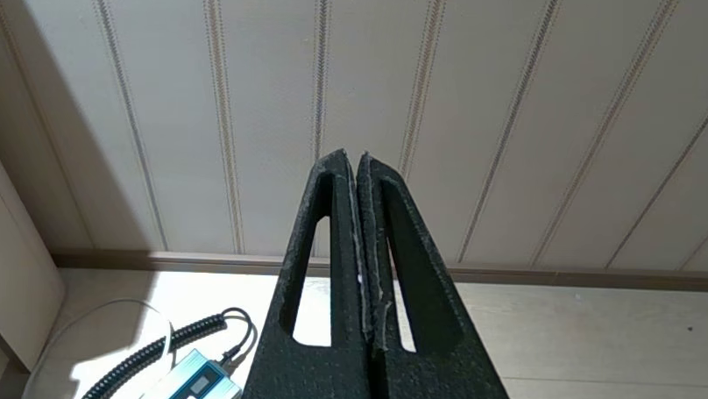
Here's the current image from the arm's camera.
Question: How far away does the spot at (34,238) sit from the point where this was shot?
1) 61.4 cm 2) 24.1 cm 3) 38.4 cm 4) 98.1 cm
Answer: 1

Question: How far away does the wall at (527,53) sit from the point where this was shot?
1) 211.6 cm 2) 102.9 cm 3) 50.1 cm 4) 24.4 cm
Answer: 3

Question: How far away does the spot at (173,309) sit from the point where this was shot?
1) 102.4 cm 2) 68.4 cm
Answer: 2

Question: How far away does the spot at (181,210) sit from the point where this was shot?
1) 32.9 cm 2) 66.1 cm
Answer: 2

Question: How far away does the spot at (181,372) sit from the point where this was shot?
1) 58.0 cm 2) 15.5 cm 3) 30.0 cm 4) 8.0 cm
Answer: 1

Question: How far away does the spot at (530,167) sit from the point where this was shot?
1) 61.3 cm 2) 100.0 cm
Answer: 1

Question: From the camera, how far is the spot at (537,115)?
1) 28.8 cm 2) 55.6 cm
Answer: 2

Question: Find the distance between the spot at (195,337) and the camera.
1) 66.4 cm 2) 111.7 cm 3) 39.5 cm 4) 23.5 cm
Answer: 1

